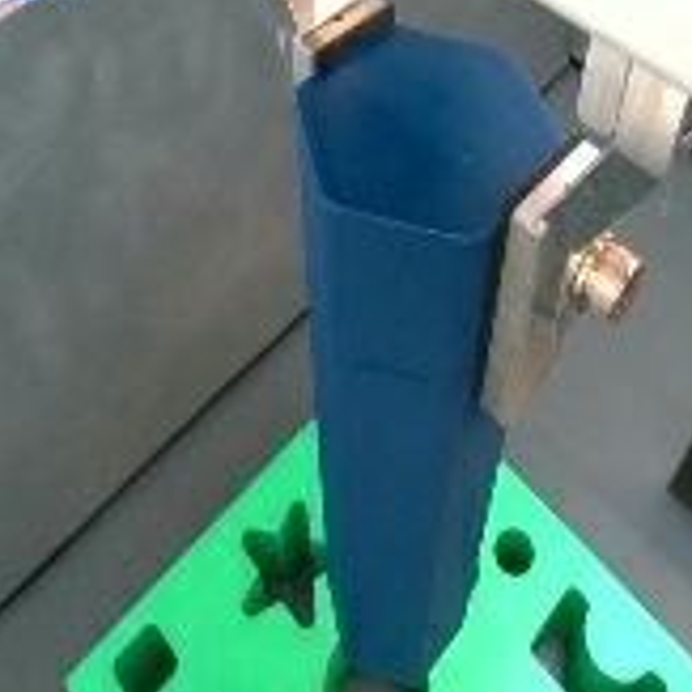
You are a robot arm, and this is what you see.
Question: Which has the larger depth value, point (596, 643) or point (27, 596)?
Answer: Point (27, 596).

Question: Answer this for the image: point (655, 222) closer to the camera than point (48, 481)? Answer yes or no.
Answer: No.

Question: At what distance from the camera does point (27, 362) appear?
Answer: 40.5 centimetres.

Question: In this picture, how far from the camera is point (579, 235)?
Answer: 11.1 centimetres.

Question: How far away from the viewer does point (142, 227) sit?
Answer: 44.0 centimetres.

